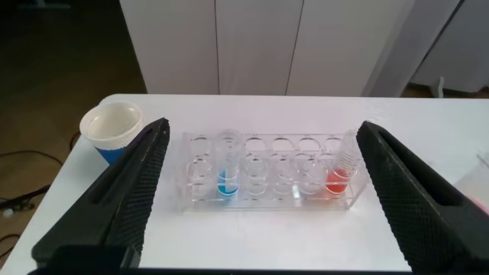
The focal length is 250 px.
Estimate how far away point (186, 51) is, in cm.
119.1
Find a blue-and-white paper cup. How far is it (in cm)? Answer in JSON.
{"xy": [113, 126], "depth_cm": 34.4}
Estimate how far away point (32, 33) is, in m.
2.205
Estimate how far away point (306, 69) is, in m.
1.277
